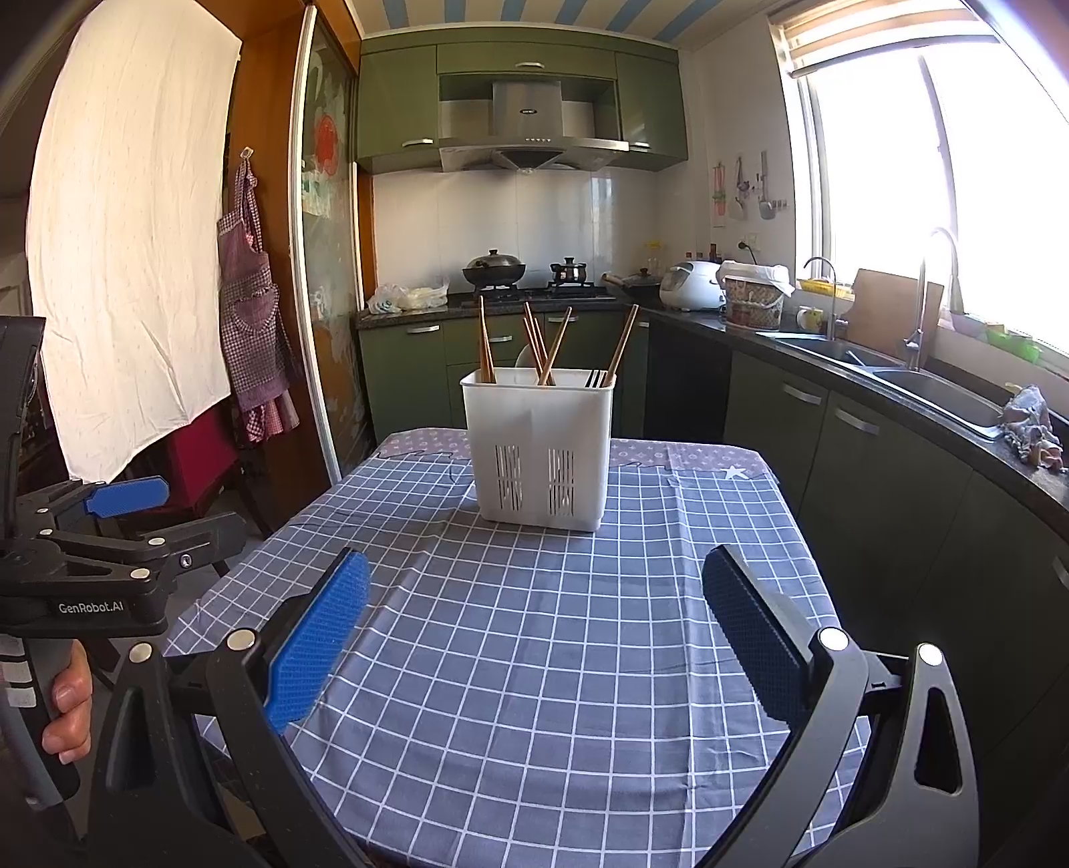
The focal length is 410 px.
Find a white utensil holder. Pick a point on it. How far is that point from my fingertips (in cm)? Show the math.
Where the fingertips would meet: pixel (534, 554), depth ≈ 12.9 cm
White utensil holder: pixel (540, 441), depth ≈ 38.7 cm
Ahead = object depth - fingertip depth = 38.7 - 12.9 = 25.8 cm
Right of the fingertips ≈ 0.8 cm
Down from the fingertips ≈ -3.5 cm
Total distance = sqrt(ahead^2 + right^2 + down^2) = sqrt(25.8^2 + 0.8^2 + (-3.5)^2) = 26.0 cm
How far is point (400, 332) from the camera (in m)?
1.785
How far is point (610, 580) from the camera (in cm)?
35.3
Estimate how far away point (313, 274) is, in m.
1.270
